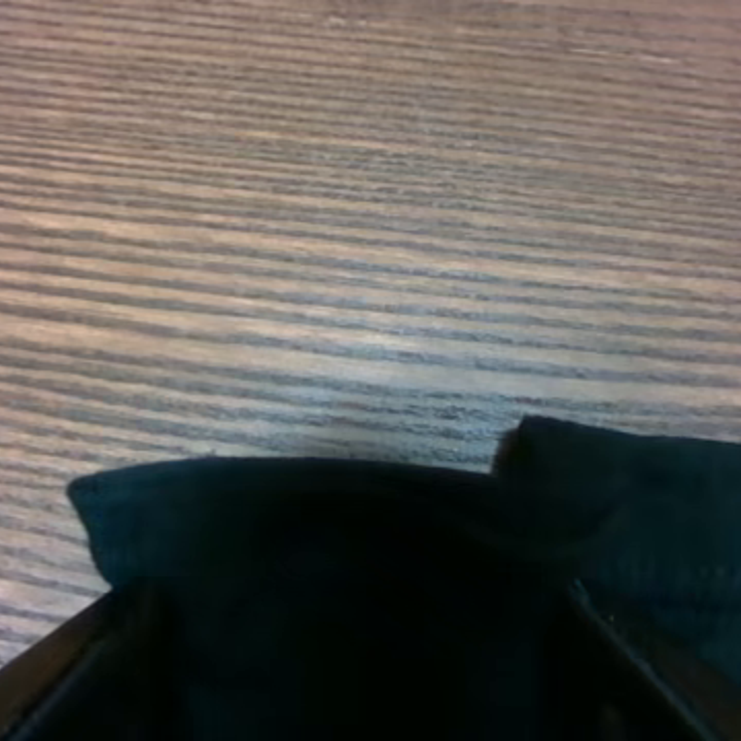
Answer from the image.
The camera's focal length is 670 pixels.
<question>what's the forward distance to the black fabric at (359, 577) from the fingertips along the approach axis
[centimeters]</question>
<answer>0.6 centimetres.</answer>
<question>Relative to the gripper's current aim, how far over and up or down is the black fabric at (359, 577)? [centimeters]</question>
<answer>Right: 0.0 centimetres / up: 0.1 centimetres.</answer>
